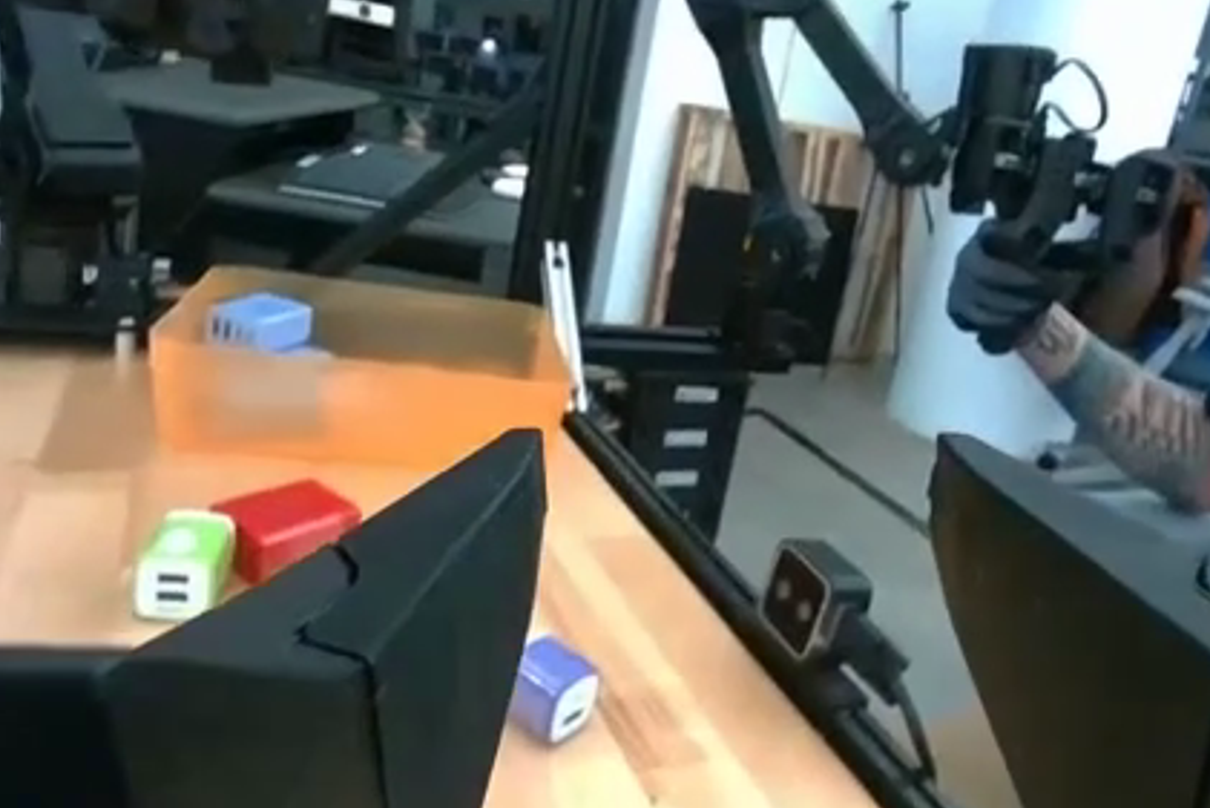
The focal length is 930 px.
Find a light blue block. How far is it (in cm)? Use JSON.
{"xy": [257, 323], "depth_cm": 63.2}
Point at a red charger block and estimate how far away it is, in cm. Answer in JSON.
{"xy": [297, 516], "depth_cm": 45.1}
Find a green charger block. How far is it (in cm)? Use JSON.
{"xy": [182, 573], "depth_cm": 39.4}
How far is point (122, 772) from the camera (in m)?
0.04
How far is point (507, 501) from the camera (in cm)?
8.7
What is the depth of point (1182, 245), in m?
2.92
